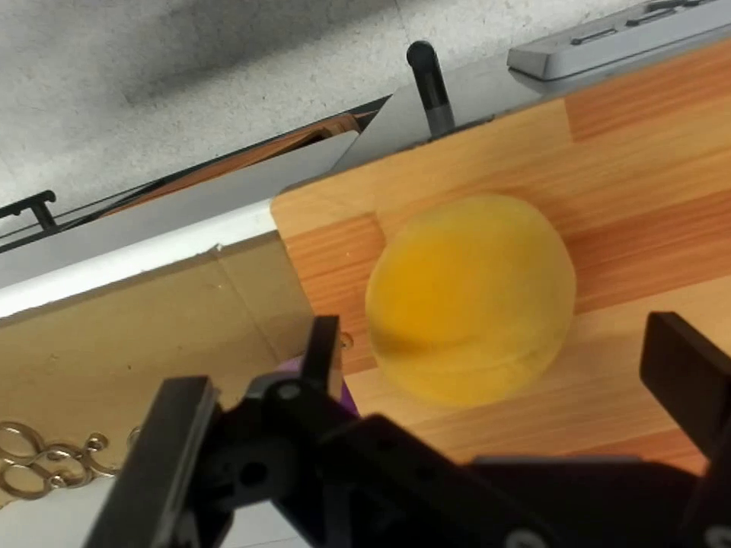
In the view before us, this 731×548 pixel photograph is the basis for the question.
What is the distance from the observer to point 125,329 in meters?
0.335

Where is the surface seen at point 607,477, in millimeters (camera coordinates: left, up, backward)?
(-40, -34, -90)

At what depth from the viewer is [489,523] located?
0.071m

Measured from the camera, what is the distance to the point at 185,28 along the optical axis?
764 mm

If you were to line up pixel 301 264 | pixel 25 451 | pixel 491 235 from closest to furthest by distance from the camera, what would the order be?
pixel 491 235, pixel 301 264, pixel 25 451

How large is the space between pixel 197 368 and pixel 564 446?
21.8cm

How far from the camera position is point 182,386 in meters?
0.117

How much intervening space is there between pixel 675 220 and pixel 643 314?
36mm

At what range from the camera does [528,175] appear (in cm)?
18.5

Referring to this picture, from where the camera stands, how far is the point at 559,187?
0.185m

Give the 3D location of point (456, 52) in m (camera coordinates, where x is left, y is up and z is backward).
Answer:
(-0.120, 0.293, -0.733)

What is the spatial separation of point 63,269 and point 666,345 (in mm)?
257

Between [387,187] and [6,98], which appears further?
[6,98]

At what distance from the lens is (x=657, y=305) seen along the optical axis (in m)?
0.195

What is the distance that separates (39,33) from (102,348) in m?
0.650

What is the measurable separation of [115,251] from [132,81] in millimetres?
641

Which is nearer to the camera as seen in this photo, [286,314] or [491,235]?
[491,235]

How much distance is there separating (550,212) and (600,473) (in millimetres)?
114

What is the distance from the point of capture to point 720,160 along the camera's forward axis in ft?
0.570

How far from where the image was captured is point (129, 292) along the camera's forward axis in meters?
0.324

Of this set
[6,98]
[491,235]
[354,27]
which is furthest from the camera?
[6,98]

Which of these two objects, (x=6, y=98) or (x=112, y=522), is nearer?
(x=112, y=522)

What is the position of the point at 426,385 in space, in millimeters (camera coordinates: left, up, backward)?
(-21, -38, -188)
